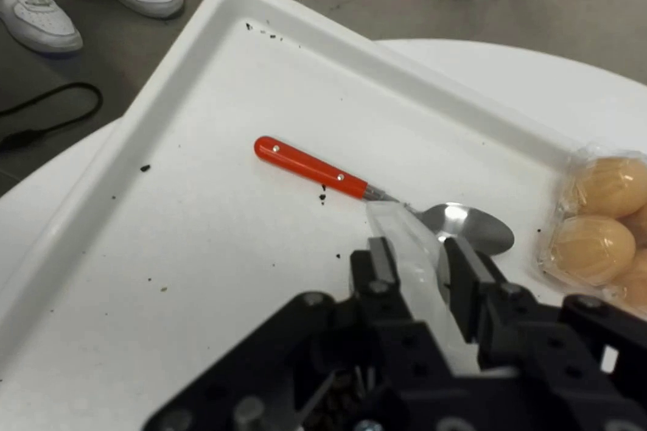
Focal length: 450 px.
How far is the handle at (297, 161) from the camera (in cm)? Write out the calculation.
True size ≈ 8.4 cm
Edge pixels: (255, 143), (365, 191)
Size in pixels = sqrt((365 - 255)^2 + (191 - 143)^2) = 120 px
Depth = focal length * true size / size in pixels = 450 * 8.4 / 120 = 31.5 cm
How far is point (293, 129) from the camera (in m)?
0.329
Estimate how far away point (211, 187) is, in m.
0.311
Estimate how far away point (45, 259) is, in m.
0.272
